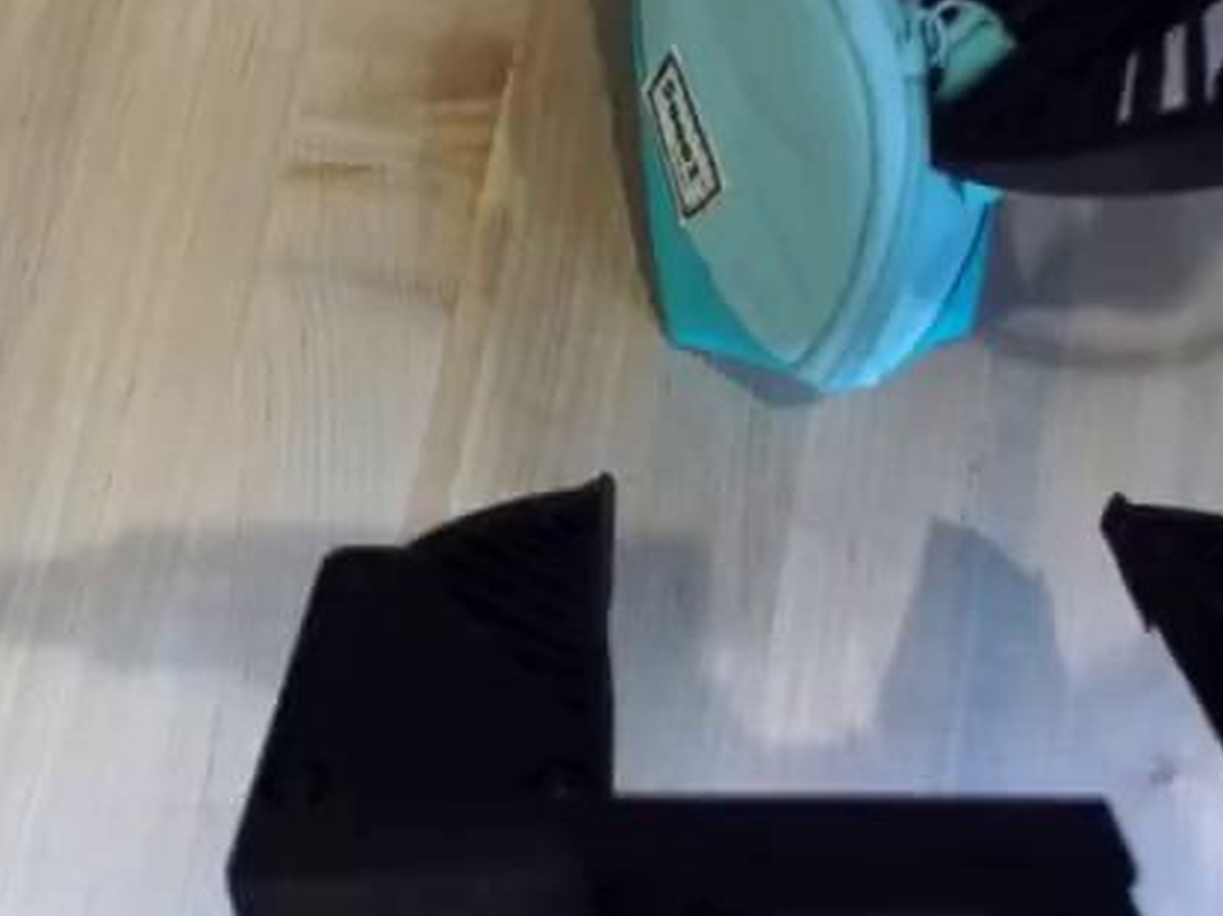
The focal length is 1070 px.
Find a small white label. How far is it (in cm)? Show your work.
Position in the image: (685, 148)
Edge pixels: (659, 67), (706, 207)
Size in the image = sqrt((706 - 659)**2 + (207 - 67)**2) = 148 px
Real size ~ 3.4 cm
Distance = focal length * real size / size in the image = 1070 * 3.4 / 148 = 24.6 cm
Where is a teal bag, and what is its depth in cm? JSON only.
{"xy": [817, 237], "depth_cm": 21.1}
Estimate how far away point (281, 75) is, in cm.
26.0
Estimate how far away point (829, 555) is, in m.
0.270
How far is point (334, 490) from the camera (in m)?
0.249
